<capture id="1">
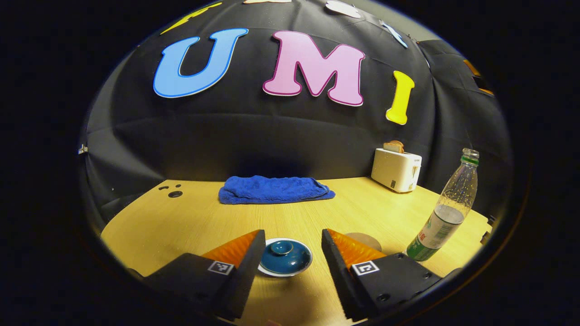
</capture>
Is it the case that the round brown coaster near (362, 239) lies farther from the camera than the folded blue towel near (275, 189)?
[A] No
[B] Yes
A
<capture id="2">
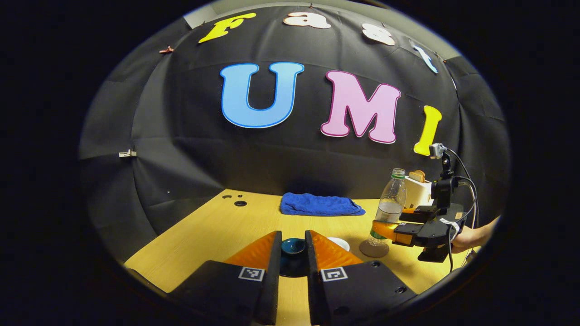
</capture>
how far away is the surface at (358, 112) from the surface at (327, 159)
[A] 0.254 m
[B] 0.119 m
A
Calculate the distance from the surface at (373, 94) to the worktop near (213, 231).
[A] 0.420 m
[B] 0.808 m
B
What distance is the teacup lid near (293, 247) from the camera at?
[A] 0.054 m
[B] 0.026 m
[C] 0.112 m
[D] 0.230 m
C
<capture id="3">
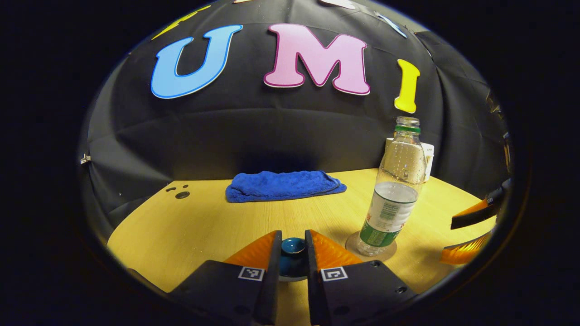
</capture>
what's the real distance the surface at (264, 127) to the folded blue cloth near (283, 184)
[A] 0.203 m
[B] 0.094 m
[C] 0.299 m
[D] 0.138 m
A
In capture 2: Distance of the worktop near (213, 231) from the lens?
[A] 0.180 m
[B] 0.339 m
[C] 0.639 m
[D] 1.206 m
B
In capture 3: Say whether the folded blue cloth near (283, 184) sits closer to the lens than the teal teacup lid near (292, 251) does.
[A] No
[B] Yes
A
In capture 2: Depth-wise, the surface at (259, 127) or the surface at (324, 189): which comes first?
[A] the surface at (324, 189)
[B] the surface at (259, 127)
B
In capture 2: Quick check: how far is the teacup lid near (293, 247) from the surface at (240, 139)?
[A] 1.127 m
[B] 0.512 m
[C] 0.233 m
B
